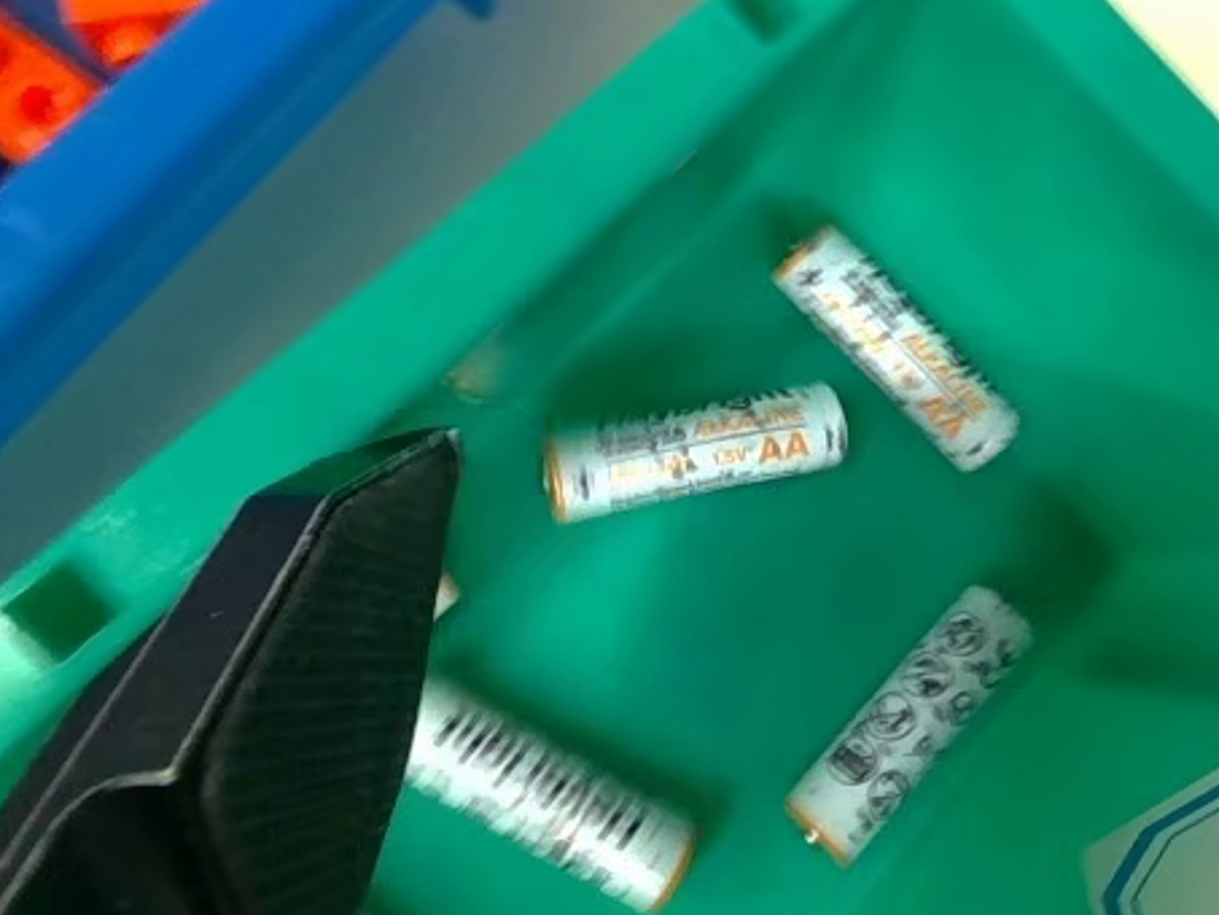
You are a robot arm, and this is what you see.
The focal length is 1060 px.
How far does the batteries extend at its longest? Answer: 5.7 cm
For my lab report, what is the width of the batteries? Answer: 1.4 cm
